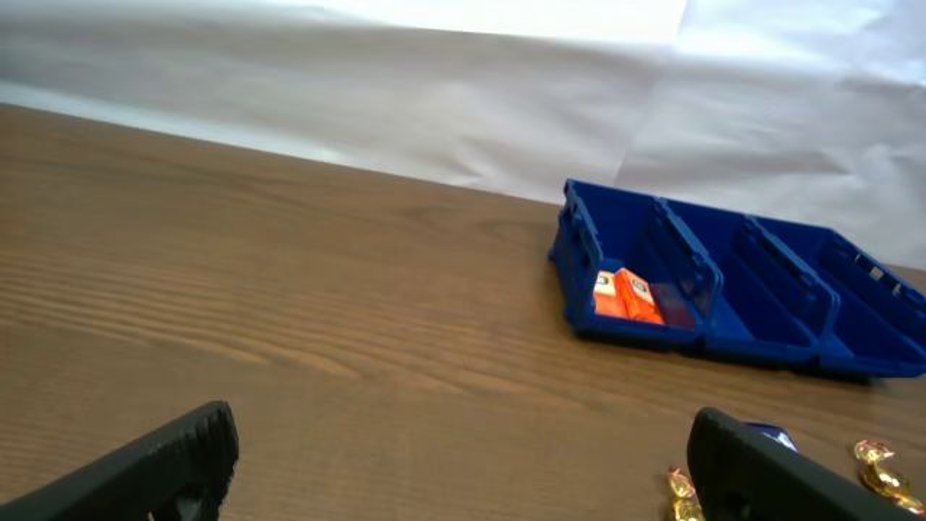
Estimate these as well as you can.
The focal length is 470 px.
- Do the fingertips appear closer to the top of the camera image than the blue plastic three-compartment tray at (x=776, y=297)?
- No.
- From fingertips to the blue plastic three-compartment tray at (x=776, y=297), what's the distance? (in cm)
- Distance from the claw tips to the blue plastic three-compartment tray is estimated at 43.8 centimetres.
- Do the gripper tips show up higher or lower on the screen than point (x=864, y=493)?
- In the frame, the gripper tips appear higher than point (x=864, y=493).
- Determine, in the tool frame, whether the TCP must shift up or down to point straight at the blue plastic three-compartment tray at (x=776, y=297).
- For pointing at the blue plastic three-compartment tray at (x=776, y=297), the required vertical shift in gripper coordinates is down.
